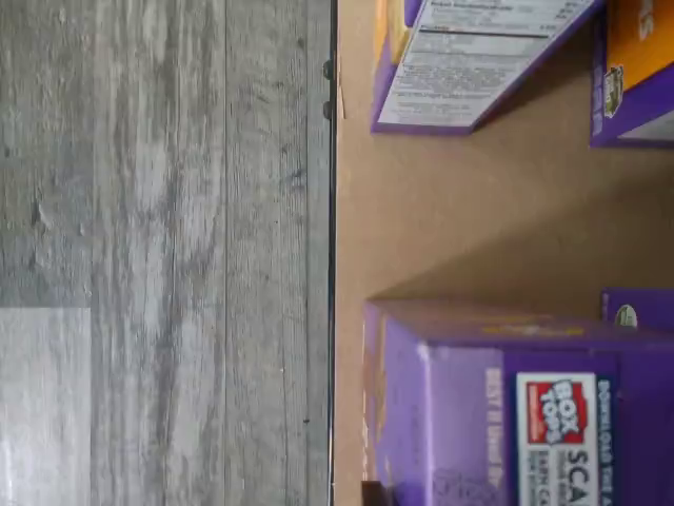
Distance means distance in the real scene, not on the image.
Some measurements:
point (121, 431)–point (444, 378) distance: 29.9 cm
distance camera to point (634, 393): 10.7 cm
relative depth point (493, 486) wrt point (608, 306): -18.4 cm
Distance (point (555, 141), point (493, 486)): 23.0 cm
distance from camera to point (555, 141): 30.3 cm
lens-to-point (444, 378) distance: 11.3 cm
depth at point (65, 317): 36.4 cm
